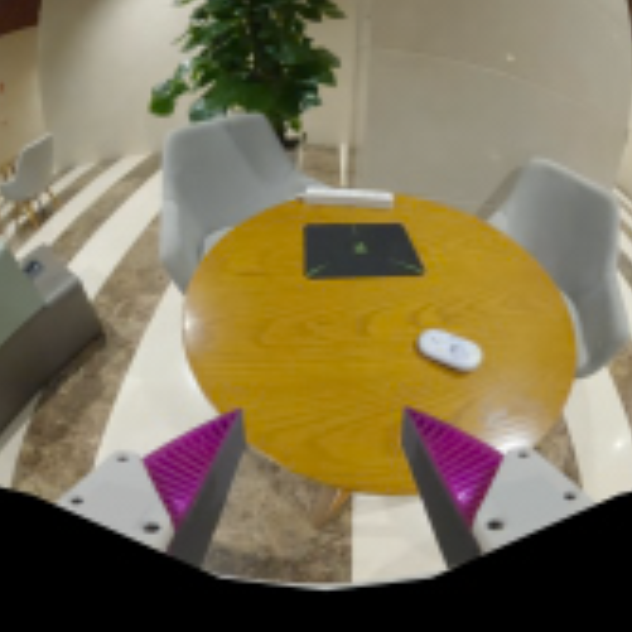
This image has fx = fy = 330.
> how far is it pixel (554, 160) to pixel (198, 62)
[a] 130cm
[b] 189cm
[b]
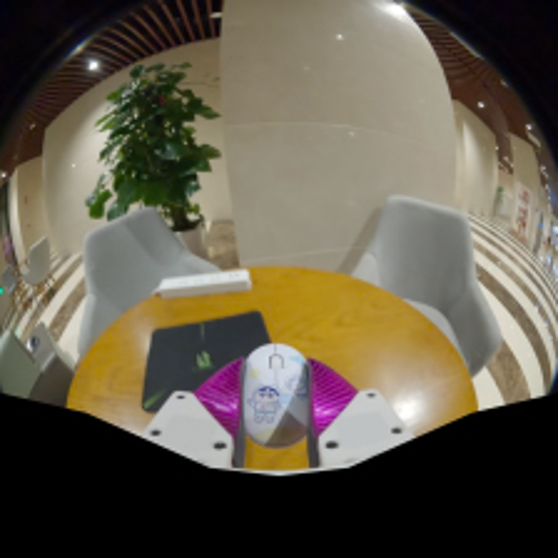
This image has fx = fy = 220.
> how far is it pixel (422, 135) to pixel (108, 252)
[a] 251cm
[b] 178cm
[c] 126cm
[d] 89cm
[b]
